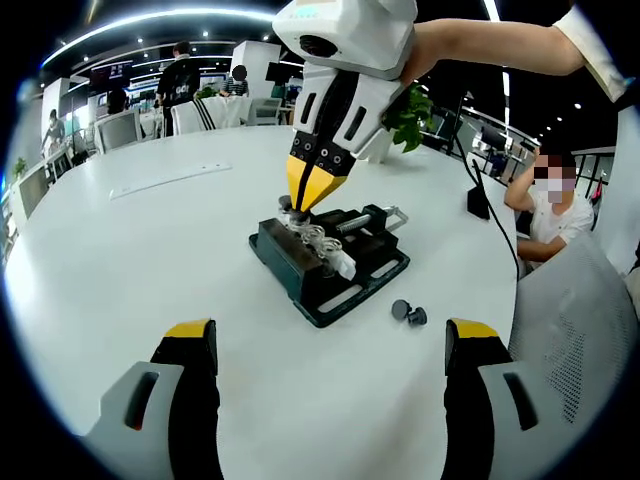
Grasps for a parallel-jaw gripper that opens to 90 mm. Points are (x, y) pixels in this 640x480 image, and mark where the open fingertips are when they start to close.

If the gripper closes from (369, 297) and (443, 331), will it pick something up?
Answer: Yes

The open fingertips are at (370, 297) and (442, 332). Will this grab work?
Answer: Yes

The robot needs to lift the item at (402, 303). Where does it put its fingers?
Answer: [[402, 330], [412, 303]]

